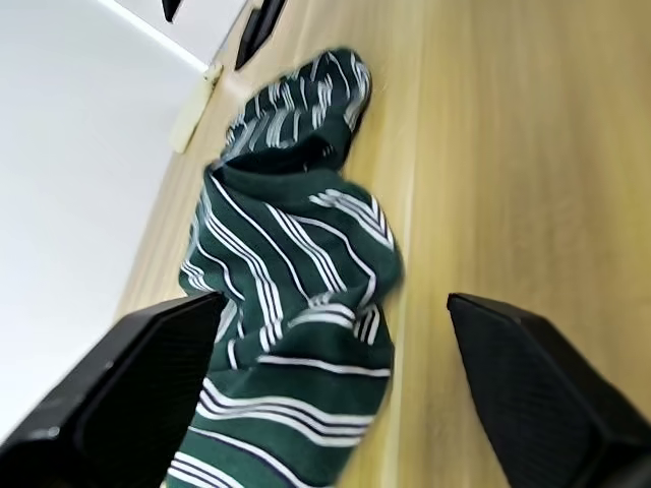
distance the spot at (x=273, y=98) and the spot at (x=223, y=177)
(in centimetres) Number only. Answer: 14.7
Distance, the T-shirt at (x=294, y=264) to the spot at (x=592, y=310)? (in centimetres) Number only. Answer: 13.9
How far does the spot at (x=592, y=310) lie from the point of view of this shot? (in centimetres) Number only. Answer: 9.9
